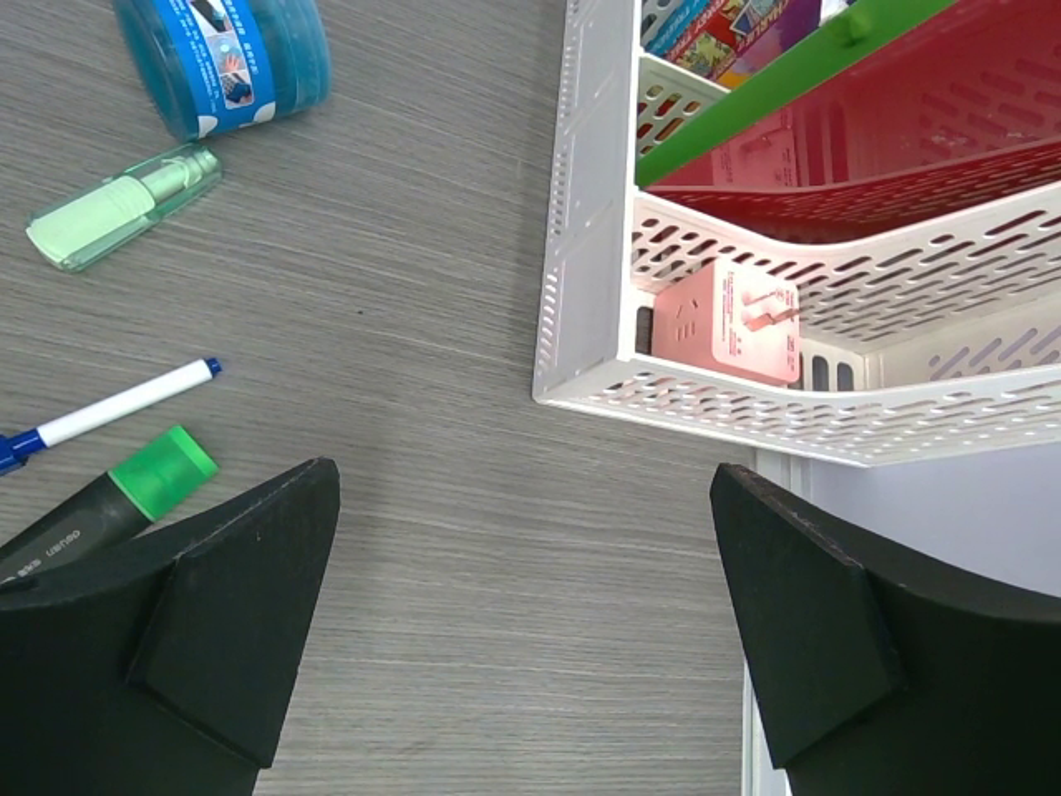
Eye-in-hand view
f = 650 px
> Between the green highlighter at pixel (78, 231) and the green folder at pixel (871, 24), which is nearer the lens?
The green folder is closer.
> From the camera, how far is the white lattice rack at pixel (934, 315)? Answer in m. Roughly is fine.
Close to 0.39m.
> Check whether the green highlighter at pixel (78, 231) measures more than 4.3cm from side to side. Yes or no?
no
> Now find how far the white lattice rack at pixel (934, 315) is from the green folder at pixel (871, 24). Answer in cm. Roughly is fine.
Roughly 24cm in a straight line.
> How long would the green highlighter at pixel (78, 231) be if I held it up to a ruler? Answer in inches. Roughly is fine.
Roughly 3in at its longest.
